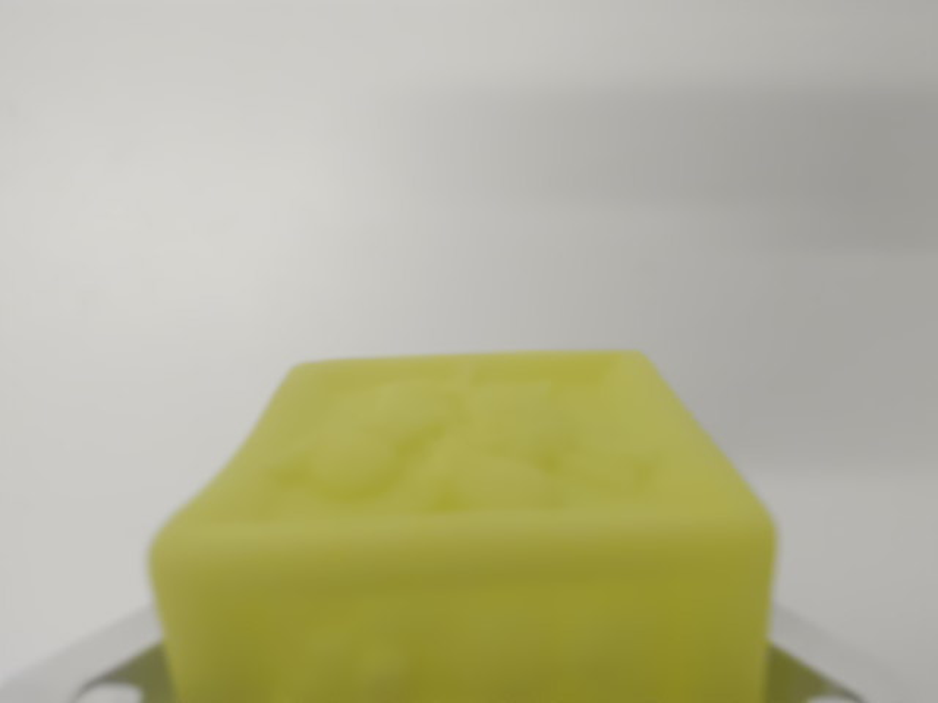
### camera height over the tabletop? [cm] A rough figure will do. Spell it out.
thirty-six centimetres

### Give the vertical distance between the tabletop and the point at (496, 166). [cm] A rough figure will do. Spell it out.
zero centimetres

